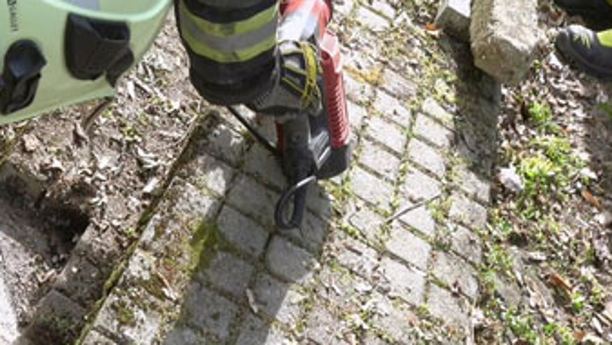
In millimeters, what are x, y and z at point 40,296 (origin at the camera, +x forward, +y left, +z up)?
(3343, 942, -449)

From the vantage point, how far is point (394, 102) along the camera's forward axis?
175 inches

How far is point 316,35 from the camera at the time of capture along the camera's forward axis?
3.69 m

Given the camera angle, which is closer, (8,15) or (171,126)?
(8,15)

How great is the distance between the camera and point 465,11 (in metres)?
4.84

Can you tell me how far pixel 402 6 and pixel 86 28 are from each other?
130 inches

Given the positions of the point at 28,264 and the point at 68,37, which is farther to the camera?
the point at 28,264

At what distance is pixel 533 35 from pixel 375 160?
1071 millimetres

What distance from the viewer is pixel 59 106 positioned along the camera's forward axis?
2.12m

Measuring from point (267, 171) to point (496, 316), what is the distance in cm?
113

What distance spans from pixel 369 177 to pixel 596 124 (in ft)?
5.51

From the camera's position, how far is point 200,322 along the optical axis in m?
3.27

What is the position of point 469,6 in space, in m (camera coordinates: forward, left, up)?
(4.89, -0.80, 0.83)

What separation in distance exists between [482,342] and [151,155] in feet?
4.91

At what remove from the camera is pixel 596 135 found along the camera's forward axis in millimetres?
5173

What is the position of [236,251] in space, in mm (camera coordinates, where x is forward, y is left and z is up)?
(3519, 255, -288)

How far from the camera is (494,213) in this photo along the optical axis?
454 centimetres

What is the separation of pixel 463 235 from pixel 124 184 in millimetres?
1452

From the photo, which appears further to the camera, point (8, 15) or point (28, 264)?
point (28, 264)

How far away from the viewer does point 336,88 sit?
12.2ft

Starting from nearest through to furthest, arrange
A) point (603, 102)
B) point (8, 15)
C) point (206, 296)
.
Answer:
point (8, 15) → point (206, 296) → point (603, 102)

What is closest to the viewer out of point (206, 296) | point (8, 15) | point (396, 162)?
point (8, 15)

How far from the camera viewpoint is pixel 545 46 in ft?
17.8
